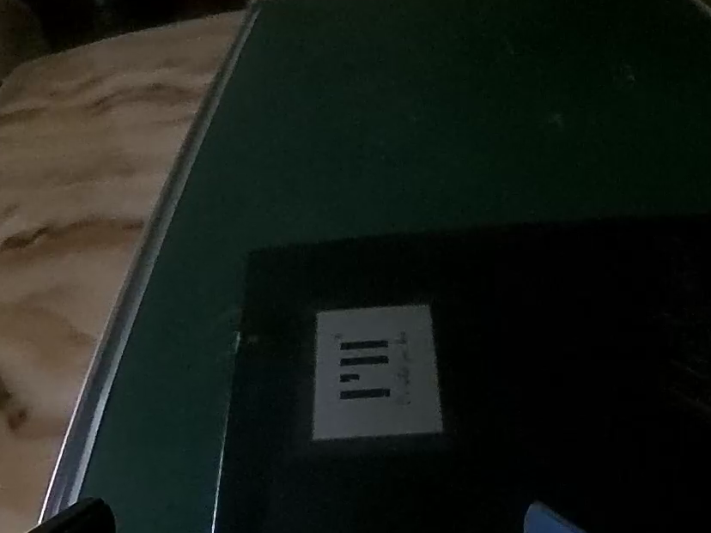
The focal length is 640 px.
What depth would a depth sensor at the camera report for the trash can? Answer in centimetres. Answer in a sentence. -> I'd need a view that shows the trash can, and this one doesn't.
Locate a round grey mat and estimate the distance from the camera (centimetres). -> This image doesn't seem to have a round grey mat in it.
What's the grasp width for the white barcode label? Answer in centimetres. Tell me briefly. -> Looks like 4.8 cm.
